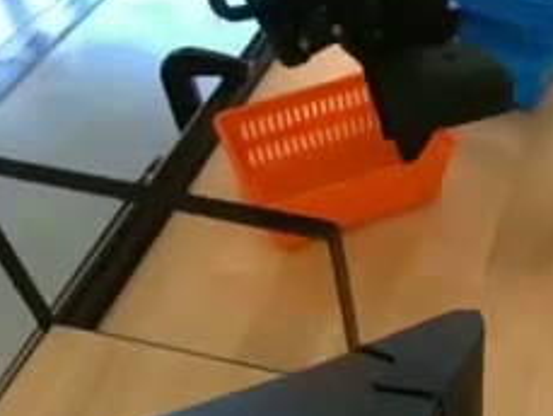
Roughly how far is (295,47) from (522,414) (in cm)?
25.8

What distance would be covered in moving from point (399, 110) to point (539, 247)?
8.27 inches

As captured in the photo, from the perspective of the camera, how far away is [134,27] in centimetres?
237.2

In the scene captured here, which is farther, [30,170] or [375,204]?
[375,204]

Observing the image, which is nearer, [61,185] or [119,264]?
[61,185]

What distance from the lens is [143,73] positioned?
7.232 ft

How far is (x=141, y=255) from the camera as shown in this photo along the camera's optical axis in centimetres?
59.7

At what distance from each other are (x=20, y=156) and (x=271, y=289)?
5.204ft

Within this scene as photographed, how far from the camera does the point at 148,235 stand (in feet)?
1.97

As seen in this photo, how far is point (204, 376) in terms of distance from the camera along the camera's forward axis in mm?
475

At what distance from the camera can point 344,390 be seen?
0.06 metres

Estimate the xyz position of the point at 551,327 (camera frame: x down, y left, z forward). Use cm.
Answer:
(8.1, -18.5, 50.5)

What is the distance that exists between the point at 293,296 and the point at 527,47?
360 mm

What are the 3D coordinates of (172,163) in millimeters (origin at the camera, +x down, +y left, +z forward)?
(-36, 78, 658)

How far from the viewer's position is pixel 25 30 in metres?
2.41

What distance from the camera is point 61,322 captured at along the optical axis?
535mm

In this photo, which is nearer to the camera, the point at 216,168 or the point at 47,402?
the point at 47,402

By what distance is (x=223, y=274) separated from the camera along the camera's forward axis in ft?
1.89

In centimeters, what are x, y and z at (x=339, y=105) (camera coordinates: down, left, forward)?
(-8.5, -5.4, 65.4)

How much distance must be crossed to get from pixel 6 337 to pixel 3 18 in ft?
3.81

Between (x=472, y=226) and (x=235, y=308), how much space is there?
0.605 ft
